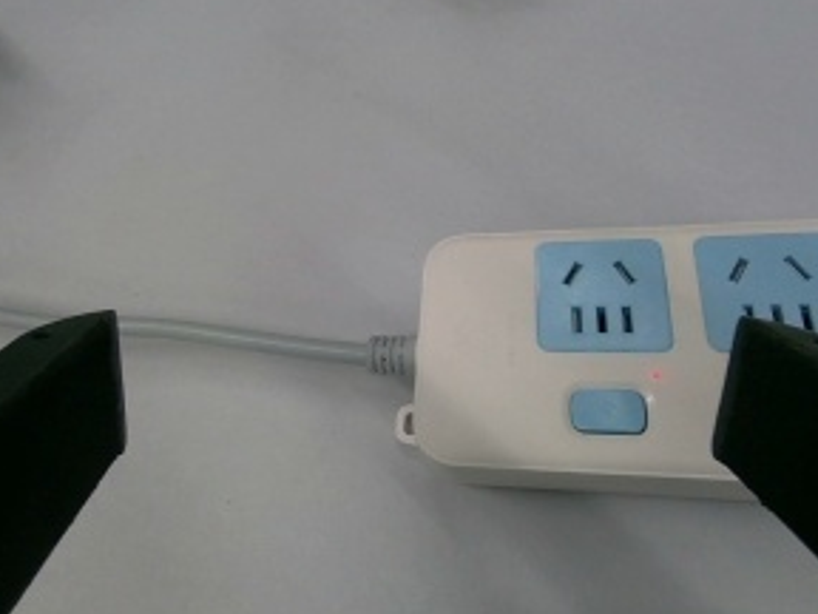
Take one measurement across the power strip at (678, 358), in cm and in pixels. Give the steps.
Physical span: about 6.9 cm
Opposite edges: (673, 230), (684, 494)
Apparent span = sqrt((684 - 673)^2 + (494 - 230)^2) = 264 px
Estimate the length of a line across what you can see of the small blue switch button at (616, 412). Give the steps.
Physical span: about 1.7 cm
Opposite edges: (572, 412), (646, 412)
Apparent span = 646 - 572 = 74 px
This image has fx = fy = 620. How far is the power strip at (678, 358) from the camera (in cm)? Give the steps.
Distance from the camera = focal length * physical span / apparent span = 620 * 6.9 / 264 = 16.2 cm
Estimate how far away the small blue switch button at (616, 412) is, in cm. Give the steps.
Distance from the camera = focal length * physical span / apparent span = 620 * 1.7 / 74 = 14.2 cm
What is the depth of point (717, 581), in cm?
15.4
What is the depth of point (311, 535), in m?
0.186
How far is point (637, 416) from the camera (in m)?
0.150
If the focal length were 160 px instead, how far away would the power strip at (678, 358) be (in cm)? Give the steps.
Distance from the camera = focal length * physical span / apparent span = 160 * 6.9 / 264 = 4.2 cm
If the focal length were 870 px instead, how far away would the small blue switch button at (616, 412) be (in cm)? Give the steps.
Distance from the camera = focal length * physical span / apparent span = 870 * 1.7 / 74 = 20.0 cm
